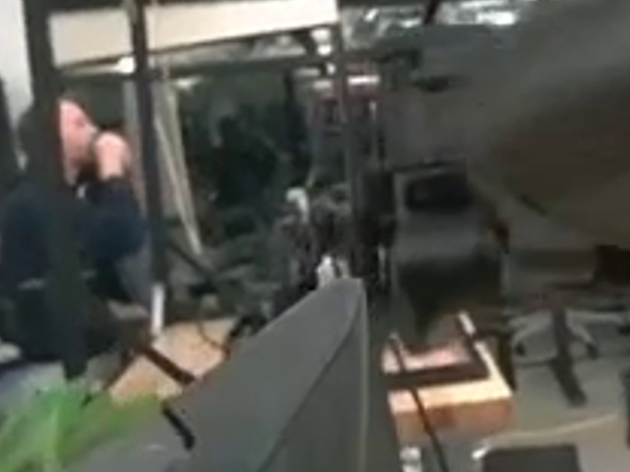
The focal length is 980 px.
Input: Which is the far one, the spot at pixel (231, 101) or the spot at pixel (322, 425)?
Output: the spot at pixel (231, 101)
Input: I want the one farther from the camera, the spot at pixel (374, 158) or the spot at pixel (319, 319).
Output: the spot at pixel (374, 158)
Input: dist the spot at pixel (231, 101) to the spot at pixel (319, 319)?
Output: 494.3 centimeters
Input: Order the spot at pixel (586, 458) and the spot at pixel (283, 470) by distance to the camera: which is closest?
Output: the spot at pixel (283, 470)
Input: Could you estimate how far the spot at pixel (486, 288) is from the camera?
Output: 43.9 centimeters
